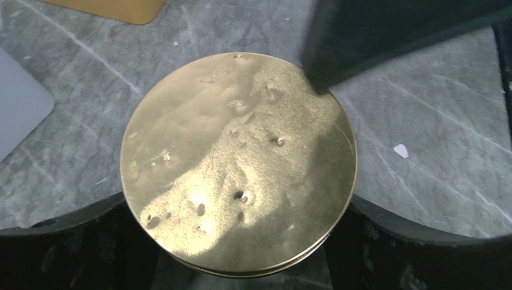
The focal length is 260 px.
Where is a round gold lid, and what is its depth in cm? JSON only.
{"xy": [238, 163], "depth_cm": 8.6}
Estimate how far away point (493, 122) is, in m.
0.182
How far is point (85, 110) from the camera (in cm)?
17.3
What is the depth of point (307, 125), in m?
0.093
